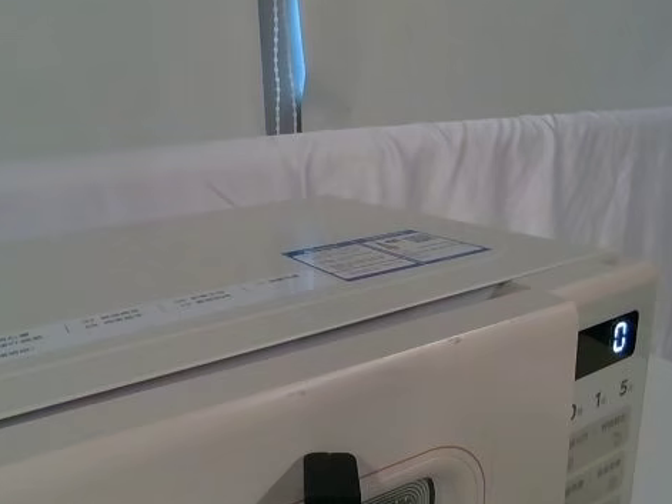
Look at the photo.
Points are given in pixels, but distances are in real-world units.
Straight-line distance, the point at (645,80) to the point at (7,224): 121.5 cm.
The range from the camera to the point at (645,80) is 119.5 cm.
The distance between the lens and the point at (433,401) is 19.3 cm.
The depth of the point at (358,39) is 83.7 cm.
